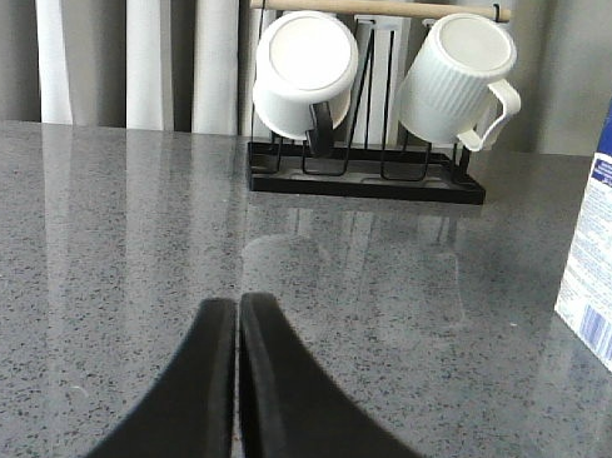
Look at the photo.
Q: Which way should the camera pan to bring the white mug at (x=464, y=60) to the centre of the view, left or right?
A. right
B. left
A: A
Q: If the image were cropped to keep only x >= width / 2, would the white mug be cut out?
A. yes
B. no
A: B
